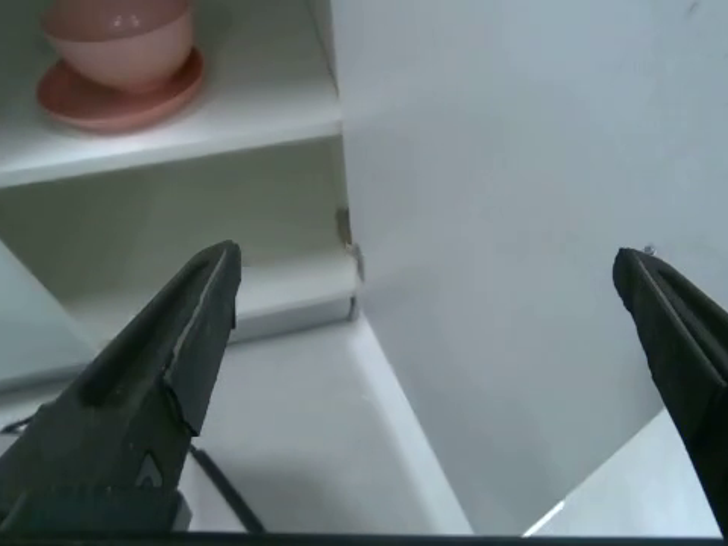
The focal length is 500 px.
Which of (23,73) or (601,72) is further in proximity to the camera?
(23,73)

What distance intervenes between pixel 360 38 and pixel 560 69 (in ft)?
0.85

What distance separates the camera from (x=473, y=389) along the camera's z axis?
422 mm

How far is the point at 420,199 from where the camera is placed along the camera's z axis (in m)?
0.40

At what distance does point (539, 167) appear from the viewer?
0.778 ft

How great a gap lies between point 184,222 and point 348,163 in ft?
1.15

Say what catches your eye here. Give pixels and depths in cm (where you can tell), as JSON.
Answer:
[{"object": "pink bowl", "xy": [117, 38]}, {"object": "open cupboard door", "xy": [563, 153], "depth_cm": 21.7}, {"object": "pink plate", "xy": [116, 94], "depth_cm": 53.1}, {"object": "white shelf", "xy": [261, 114], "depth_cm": 51.6}]

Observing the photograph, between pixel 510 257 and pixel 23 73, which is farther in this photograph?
pixel 23 73

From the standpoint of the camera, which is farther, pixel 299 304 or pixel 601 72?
pixel 299 304

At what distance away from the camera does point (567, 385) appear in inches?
10.76

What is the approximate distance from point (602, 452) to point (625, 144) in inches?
6.50

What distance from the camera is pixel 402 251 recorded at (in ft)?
1.61

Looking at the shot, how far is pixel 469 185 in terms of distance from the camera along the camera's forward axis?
0.31 m

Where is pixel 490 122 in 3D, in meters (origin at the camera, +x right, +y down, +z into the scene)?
(0.069, -0.082, 0.266)

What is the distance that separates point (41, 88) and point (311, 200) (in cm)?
37.1

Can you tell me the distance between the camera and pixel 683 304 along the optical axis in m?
0.10

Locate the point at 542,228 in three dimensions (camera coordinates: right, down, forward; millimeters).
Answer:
(92, -23, 251)

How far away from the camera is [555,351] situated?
10.82 inches
